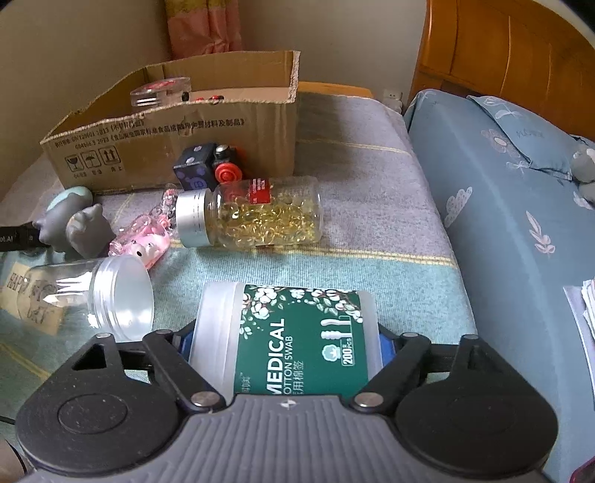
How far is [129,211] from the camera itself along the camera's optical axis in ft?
0.710

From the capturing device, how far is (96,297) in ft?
0.373

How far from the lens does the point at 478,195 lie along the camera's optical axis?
1.595 feet

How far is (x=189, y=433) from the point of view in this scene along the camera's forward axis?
42 millimetres

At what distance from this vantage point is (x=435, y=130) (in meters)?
0.687

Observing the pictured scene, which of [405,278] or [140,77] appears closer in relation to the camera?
[405,278]

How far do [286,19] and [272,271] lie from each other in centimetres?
111.4

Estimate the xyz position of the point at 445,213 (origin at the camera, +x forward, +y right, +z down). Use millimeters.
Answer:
(626, 405, -107)

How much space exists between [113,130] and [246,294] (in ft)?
0.604

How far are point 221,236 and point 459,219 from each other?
0.597 metres

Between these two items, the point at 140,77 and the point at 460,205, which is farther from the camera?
the point at 460,205

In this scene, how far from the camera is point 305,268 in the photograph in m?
0.183

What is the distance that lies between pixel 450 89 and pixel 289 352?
112.5cm

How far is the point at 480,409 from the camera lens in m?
0.042

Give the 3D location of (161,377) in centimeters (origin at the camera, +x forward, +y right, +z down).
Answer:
(6.7, -3.5, 3.4)

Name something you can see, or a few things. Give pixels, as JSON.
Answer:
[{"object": "carved orange wooden headboard", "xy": [509, 55]}, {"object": "blue floral pillow", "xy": [521, 134]}]

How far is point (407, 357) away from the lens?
0.078m

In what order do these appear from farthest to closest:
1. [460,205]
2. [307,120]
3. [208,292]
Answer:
[460,205]
[307,120]
[208,292]
